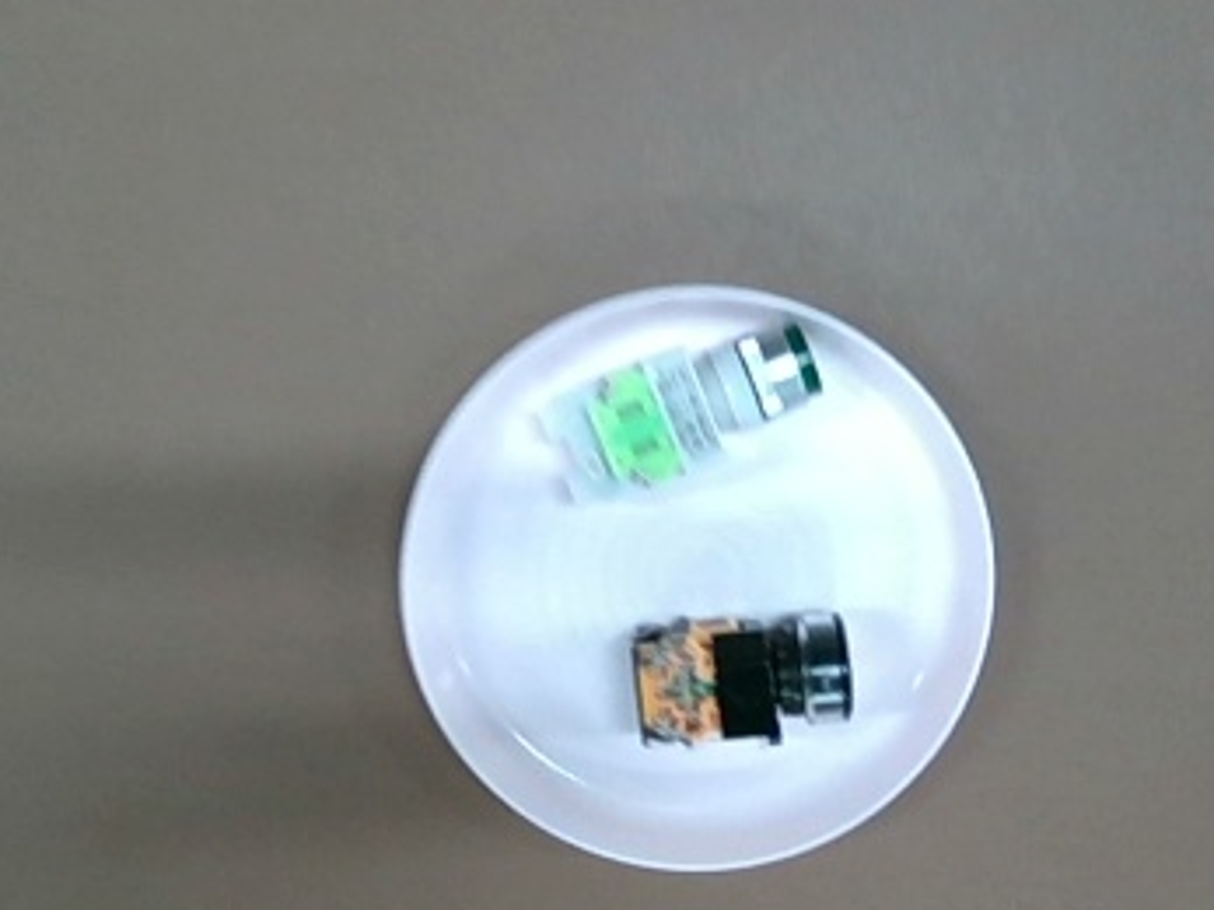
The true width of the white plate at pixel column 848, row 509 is 184 mm.
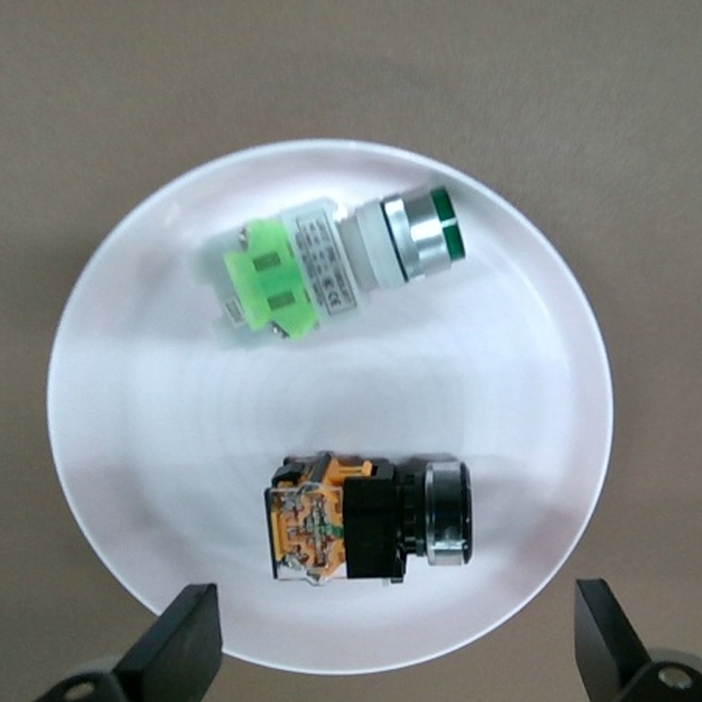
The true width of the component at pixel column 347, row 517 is 38 mm.
